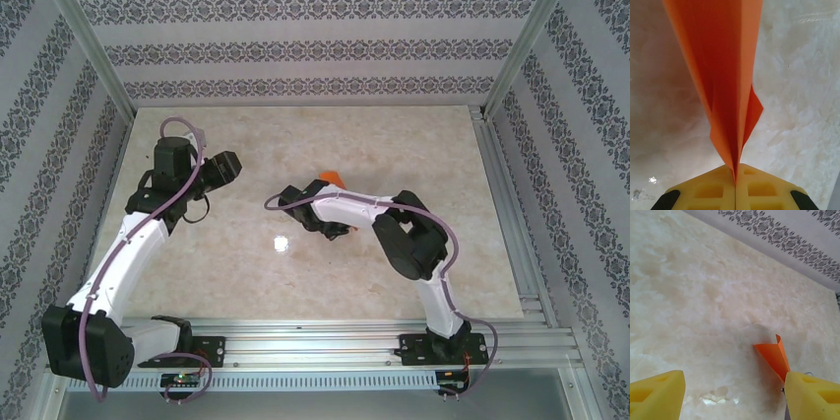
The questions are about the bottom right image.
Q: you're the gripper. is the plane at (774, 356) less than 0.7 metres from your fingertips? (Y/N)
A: Y
